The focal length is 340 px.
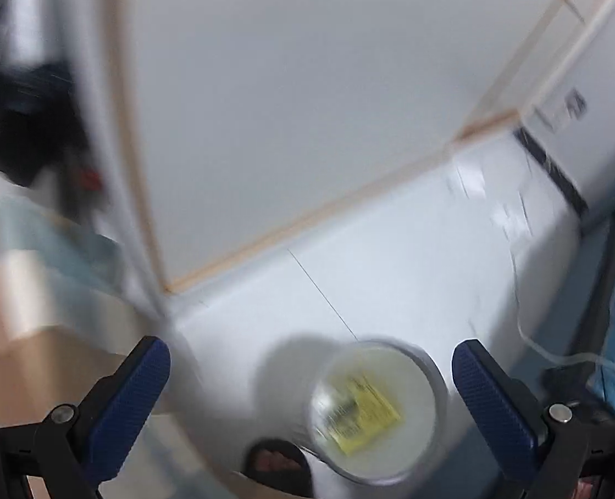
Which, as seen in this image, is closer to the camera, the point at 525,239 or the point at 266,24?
the point at 266,24

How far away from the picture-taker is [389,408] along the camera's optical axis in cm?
50.7

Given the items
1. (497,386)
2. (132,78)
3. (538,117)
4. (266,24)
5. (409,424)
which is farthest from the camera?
(538,117)

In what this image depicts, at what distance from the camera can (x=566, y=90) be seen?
100.0cm

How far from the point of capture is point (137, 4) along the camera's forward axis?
0.137 m

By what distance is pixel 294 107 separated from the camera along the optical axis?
0.322 metres

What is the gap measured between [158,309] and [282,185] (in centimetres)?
31.8

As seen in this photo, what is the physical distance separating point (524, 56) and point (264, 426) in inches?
39.45

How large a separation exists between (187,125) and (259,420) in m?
0.513

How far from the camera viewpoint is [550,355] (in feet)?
1.913

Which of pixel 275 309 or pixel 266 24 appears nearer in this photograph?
pixel 266 24

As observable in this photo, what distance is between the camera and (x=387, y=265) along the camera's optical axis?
2.587ft

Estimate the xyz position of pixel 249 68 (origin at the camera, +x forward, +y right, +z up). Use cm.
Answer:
(24.1, -4.6, 14.5)

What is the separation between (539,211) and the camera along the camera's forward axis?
1093mm

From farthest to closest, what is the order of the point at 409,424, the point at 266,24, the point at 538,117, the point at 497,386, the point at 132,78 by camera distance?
the point at 538,117
the point at 409,424
the point at 266,24
the point at 132,78
the point at 497,386

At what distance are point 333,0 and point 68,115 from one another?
317 millimetres

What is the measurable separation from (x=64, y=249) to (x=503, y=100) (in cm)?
115.6

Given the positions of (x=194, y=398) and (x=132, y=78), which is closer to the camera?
(x=132, y=78)

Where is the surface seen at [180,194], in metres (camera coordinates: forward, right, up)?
(0.325, -0.129, 0.056)

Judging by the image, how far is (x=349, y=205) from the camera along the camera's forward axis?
69.2 cm

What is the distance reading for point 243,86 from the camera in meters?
0.254

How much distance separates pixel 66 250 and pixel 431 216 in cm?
87.2

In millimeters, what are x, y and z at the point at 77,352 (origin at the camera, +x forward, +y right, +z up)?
(175, -149, -67)
